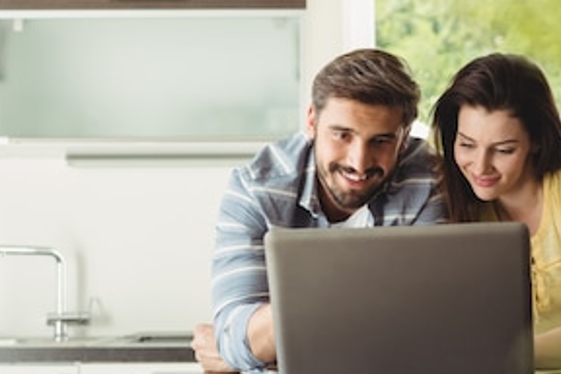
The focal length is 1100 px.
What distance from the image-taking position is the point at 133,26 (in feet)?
11.7

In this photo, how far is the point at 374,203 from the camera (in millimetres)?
2325

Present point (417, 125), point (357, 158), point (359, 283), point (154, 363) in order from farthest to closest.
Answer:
point (417, 125) > point (154, 363) > point (357, 158) > point (359, 283)

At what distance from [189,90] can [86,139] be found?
1.17 feet

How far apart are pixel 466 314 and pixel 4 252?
8.09 ft

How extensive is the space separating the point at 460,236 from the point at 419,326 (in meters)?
0.13

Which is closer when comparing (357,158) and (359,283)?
(359,283)

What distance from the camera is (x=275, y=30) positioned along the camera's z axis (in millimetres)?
3536

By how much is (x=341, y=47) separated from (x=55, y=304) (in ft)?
4.28

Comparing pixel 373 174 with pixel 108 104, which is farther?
pixel 108 104

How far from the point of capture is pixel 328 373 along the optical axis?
4.85 feet

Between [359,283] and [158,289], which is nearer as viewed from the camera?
[359,283]

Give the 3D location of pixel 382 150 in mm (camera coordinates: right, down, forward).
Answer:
(207, -73, 2228)

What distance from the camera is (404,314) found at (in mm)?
1406

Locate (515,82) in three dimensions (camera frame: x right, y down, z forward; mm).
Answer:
(465, -206, 2158)

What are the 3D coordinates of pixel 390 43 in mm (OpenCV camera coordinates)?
(396, -515, 3946)

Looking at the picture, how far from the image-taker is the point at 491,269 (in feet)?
4.51

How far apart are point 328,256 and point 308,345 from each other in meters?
0.13

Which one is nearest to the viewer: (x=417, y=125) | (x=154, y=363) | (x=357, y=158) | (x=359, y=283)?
(x=359, y=283)

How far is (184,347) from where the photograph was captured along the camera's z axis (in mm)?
3104

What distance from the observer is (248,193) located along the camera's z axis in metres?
2.28

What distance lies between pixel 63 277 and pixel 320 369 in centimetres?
239

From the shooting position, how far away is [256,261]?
2.21 metres
